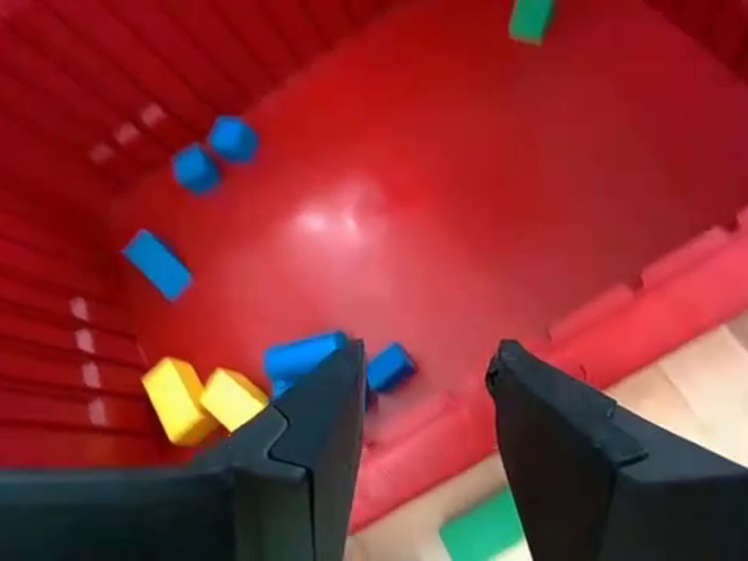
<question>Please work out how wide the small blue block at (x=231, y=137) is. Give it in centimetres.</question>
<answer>4.1</answer>
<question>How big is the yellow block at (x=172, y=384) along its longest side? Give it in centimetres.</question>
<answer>7.2</answer>
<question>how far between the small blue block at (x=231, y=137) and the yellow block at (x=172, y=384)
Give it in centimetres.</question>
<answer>22.0</answer>
